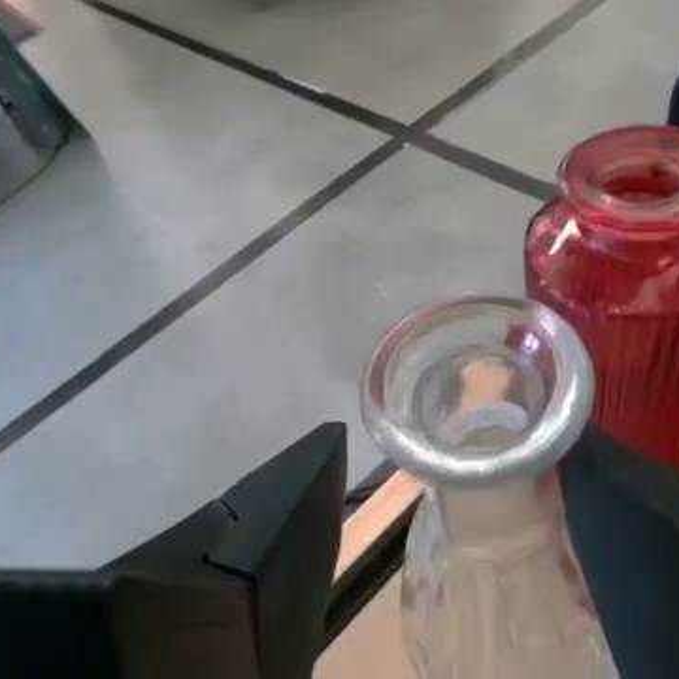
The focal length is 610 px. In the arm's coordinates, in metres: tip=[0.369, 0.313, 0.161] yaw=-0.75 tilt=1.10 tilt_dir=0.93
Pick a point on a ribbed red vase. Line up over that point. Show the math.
Ribbed red vase: at (638, 246)
Going straight down, the gripper lands at: (462, 451)
Error right in the image ≈ 0.040 m
Error up in the image ≈ 0.040 m
Image right, in the arm's axes = (cos(yaw), sin(yaw)) = (cos(-0.75), sin(-0.75)) = (0.732, -0.682)
Image up, in the arm's axes = (-sin(yaw), cos(yaw)) = (0.682, 0.732)
Move = error right · image right + error up · image up = 0.040 · (0.732, -0.682) + 0.040 · (0.682, 0.732) = (0.057, 0.002) m
Target = tip + move = (0.369, 0.313) + (0.057, 0.002) = (0.426, 0.315) m
Length of the move = √(0.057² + 0.002²) = 0.057 m
Lined up already (within 0.02 m)? 0.057 ≥ 0.02, so no
